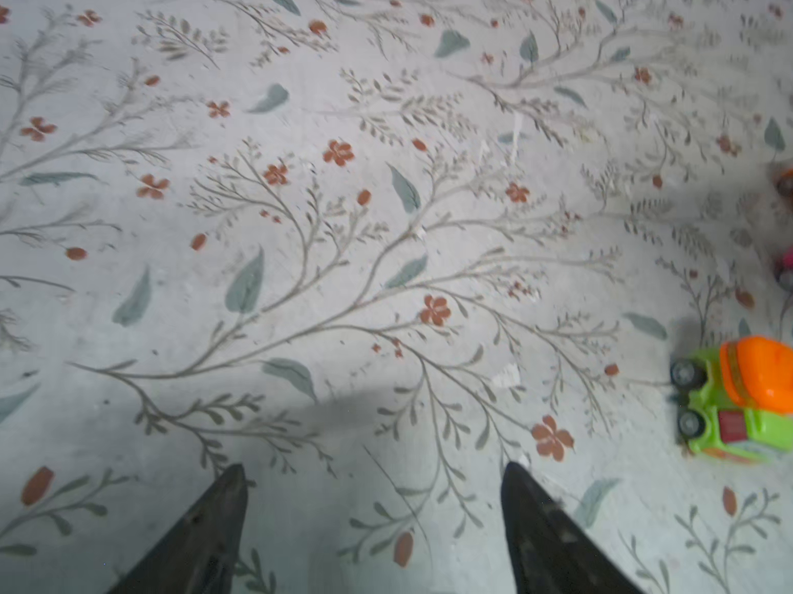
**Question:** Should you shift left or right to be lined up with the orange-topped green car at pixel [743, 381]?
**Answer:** Right

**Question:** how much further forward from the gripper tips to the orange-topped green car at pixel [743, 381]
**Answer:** 0.051 metres

